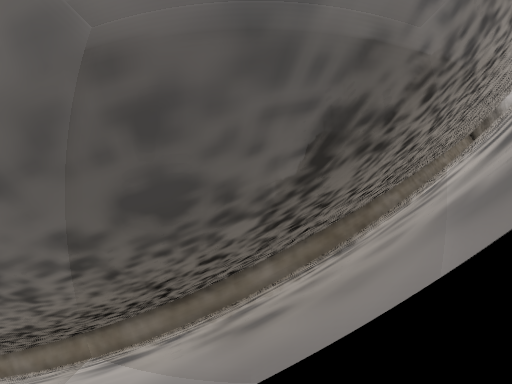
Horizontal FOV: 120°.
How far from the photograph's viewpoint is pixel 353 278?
3.7cm

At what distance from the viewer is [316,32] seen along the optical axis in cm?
8.6

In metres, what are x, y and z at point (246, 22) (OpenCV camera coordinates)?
(-0.003, -0.058, 0.070)

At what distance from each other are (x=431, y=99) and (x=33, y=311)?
1.879 ft

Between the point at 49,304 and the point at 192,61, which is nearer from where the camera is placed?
the point at 192,61

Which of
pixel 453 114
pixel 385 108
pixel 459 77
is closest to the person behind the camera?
pixel 385 108

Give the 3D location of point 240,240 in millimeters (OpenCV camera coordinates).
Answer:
(-23, 70, 348)

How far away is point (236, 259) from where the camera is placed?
486 millimetres

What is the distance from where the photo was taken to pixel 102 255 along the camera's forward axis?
16.6 cm

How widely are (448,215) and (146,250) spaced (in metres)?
0.22

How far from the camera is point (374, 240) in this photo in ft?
0.26

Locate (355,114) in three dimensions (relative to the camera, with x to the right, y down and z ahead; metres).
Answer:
(0.078, -0.061, 0.174)

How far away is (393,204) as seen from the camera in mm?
1022

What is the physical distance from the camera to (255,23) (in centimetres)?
7.2

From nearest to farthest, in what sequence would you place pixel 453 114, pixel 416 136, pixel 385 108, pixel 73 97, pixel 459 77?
1. pixel 73 97
2. pixel 385 108
3. pixel 459 77
4. pixel 416 136
5. pixel 453 114

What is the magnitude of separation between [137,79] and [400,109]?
24.3 cm

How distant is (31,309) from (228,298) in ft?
1.86

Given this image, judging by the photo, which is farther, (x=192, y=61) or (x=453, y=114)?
(x=453, y=114)

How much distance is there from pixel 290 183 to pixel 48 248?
21.5cm

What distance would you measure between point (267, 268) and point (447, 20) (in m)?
0.76

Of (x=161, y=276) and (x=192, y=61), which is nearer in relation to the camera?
(x=192, y=61)

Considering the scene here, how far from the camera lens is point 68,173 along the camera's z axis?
84 mm

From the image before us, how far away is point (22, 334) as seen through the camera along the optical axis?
255 millimetres
